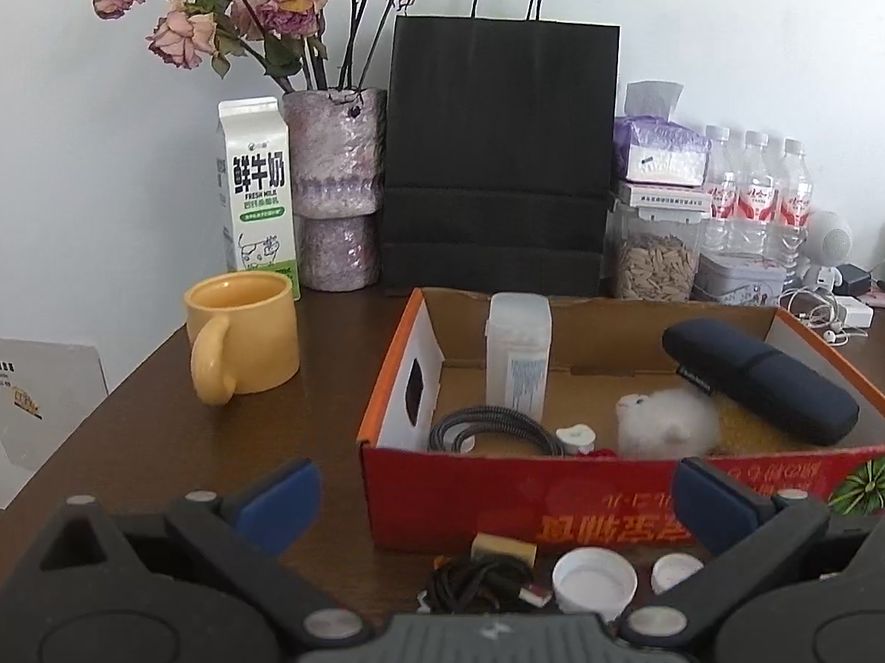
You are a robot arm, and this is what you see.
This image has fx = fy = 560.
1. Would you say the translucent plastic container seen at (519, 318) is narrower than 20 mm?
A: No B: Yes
A: No
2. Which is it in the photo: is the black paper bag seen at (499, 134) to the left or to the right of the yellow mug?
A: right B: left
A: right
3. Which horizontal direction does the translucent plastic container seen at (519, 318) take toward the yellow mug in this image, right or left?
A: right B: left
B: left
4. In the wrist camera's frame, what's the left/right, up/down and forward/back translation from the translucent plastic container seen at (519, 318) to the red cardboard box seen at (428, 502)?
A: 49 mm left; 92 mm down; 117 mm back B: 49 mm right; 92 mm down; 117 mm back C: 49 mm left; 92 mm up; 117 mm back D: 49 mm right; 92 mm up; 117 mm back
A: 49 mm left; 92 mm down; 117 mm back
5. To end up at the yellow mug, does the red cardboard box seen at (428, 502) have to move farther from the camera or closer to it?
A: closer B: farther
B: farther
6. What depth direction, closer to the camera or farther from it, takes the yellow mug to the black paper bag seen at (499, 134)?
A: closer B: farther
B: farther
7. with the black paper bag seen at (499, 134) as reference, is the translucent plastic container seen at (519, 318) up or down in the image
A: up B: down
B: down
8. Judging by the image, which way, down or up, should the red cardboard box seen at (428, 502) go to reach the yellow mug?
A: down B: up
B: up
